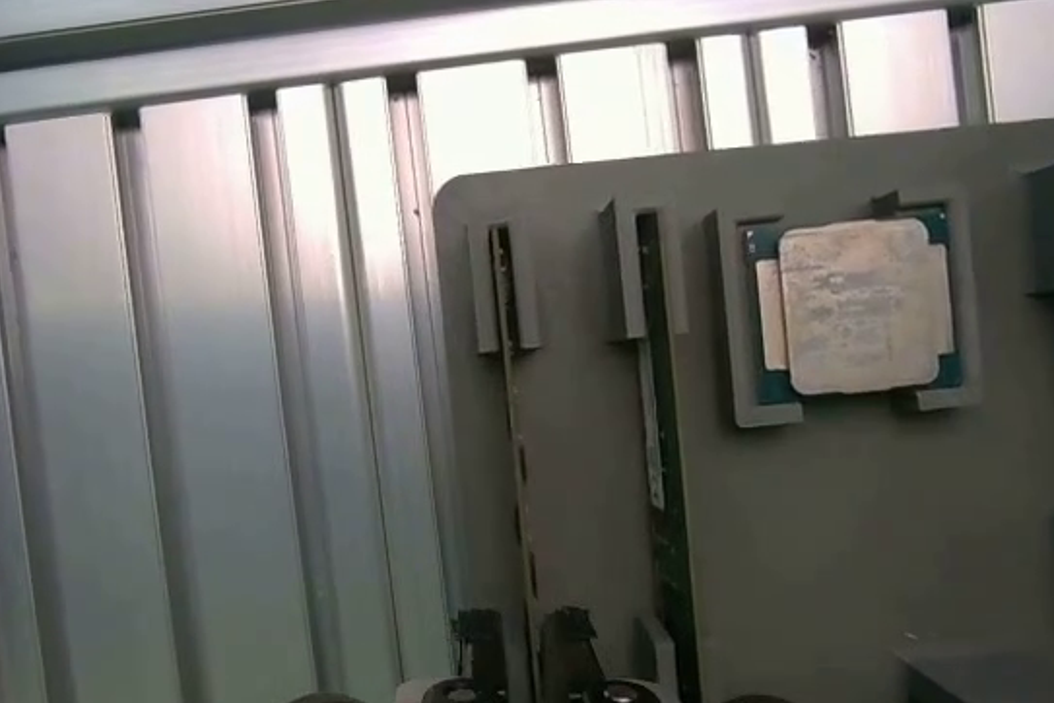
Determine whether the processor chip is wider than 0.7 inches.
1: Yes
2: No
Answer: 1
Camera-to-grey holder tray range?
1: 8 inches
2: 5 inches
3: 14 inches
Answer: 1
